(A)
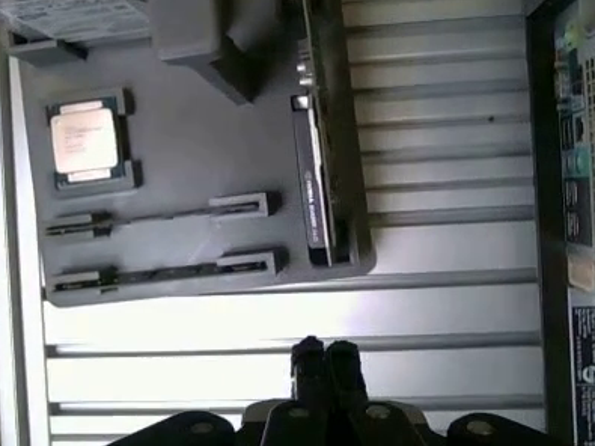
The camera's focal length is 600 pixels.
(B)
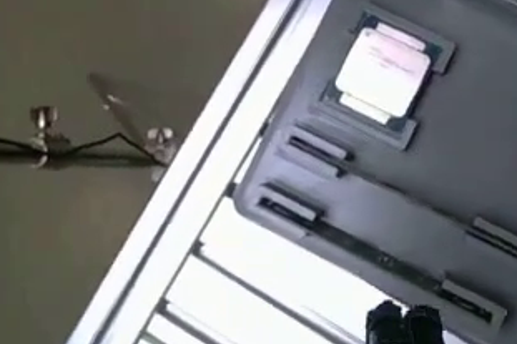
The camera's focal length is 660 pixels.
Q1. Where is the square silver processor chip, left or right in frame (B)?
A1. Right.

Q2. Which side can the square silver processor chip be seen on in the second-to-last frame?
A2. Left.

